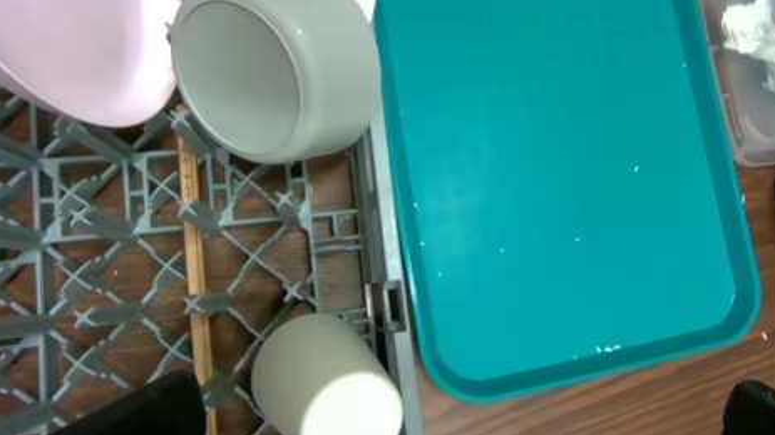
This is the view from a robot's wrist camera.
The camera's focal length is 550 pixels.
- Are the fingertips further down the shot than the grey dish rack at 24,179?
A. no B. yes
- B
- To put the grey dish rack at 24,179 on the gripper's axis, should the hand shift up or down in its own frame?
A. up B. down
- B
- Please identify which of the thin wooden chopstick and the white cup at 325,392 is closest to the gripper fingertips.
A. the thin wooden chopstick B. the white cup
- B
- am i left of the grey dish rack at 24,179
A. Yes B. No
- B
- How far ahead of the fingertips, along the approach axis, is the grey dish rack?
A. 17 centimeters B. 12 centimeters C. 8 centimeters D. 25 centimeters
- D
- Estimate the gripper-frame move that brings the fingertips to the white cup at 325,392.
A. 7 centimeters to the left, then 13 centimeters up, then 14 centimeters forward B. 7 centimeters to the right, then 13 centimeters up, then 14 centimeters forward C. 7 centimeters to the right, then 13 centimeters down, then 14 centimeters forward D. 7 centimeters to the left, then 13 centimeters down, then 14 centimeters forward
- D
